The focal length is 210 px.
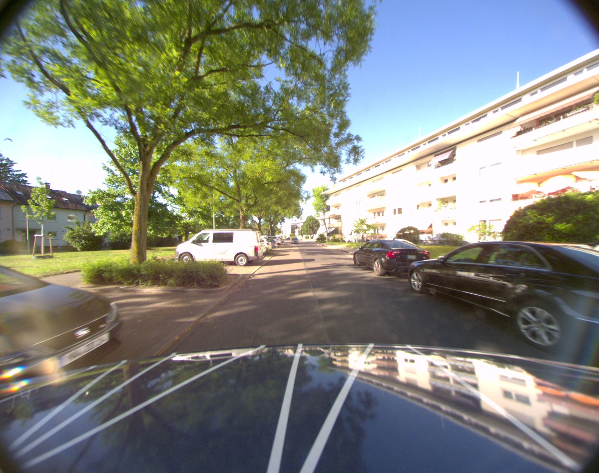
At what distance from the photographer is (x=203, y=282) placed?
624 cm

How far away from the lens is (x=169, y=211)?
2702 centimetres

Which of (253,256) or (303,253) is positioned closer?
(253,256)

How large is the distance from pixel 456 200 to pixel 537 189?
8.39 metres

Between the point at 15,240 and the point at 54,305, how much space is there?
38.0 metres

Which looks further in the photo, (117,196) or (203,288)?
(117,196)

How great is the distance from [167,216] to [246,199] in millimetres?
12841

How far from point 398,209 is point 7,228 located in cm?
5286

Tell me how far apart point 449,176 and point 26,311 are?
1308 inches

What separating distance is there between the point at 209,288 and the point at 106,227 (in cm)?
2504

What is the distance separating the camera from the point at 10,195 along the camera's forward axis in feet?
87.2

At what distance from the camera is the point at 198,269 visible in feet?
23.8

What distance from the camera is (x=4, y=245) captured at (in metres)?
24.3

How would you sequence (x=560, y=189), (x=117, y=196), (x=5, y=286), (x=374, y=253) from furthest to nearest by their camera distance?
(x=117, y=196) > (x=560, y=189) > (x=374, y=253) > (x=5, y=286)

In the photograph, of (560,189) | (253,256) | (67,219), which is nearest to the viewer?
(253,256)

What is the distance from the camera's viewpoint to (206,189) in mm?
15648

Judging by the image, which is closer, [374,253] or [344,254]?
[374,253]

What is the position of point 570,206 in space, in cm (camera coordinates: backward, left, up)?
(-718, -923, 109)

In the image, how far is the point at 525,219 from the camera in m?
8.12

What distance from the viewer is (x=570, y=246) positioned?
6.98 m

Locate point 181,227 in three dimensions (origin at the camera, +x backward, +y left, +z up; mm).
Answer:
(-33744, 19070, 1834)

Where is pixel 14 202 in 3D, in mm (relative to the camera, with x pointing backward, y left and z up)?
(-25796, 35136, 4450)

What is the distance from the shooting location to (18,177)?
145 ft
